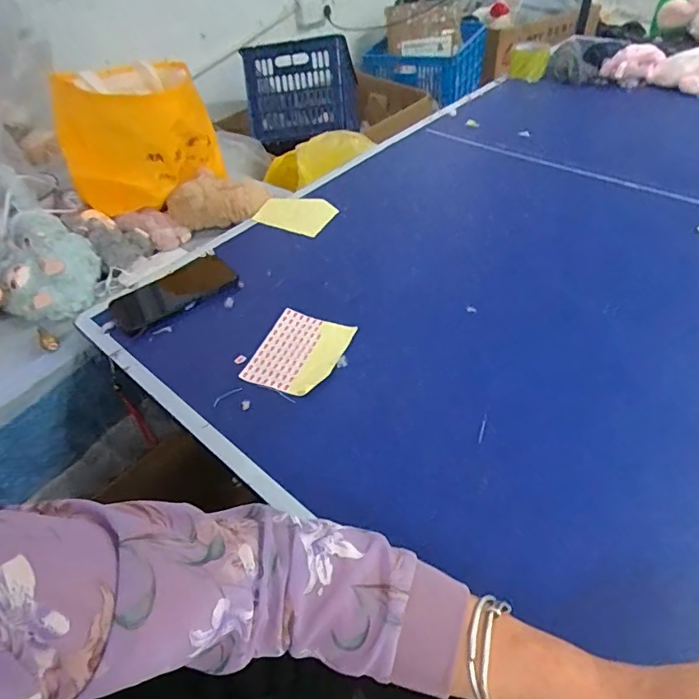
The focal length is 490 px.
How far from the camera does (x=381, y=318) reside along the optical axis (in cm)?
60.9

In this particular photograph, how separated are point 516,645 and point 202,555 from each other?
0.669 feet

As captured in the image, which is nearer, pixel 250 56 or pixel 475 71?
pixel 250 56

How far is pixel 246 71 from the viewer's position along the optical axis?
146.2 cm

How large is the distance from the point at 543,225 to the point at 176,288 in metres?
0.53

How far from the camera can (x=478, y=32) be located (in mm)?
2135

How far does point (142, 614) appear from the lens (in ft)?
0.81

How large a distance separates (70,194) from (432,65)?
1.77 meters

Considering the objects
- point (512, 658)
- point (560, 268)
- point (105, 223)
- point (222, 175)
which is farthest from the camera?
point (222, 175)

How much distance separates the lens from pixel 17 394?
0.58 m

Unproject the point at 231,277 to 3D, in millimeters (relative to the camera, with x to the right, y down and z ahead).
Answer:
(-165, -100, 678)

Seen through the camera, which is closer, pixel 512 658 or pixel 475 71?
pixel 512 658

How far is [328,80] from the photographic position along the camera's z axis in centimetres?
152.2

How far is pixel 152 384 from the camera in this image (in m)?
0.55

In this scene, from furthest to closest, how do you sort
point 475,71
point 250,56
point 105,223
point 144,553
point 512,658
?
point 475,71 → point 250,56 → point 105,223 → point 512,658 → point 144,553

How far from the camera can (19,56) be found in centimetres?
77.8

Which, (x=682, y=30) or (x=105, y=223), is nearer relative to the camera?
(x=105, y=223)

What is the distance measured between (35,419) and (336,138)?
2.967ft

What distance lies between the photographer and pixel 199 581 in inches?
10.94

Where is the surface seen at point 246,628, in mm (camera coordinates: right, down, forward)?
(-64, 174, 304)

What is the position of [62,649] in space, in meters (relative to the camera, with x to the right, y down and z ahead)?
(-0.130, 0.136, 0.221)

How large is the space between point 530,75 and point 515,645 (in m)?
1.25

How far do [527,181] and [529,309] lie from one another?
11.35 inches
